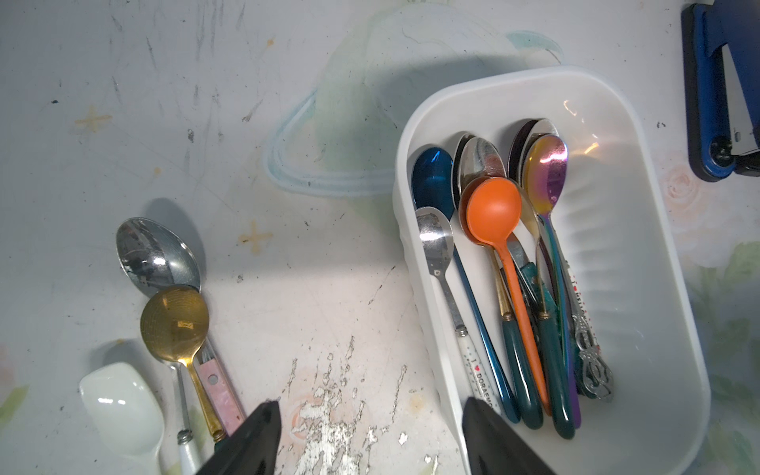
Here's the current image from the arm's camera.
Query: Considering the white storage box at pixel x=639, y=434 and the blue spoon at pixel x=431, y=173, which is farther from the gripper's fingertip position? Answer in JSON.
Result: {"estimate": "white storage box"}
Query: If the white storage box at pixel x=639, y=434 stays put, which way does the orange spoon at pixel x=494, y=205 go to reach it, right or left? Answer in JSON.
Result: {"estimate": "right"}
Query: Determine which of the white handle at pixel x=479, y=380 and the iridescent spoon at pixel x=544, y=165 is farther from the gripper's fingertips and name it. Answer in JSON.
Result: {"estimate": "iridescent spoon"}
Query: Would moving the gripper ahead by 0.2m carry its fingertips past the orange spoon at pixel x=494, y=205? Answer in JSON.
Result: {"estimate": true}
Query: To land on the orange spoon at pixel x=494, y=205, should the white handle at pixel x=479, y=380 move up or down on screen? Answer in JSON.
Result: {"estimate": "up"}
